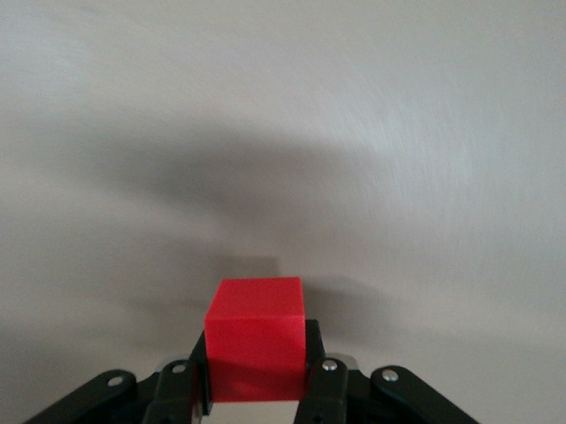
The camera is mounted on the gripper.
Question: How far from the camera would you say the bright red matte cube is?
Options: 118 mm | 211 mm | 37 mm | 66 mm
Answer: 118 mm

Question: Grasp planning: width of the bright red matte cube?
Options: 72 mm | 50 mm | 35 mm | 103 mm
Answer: 35 mm

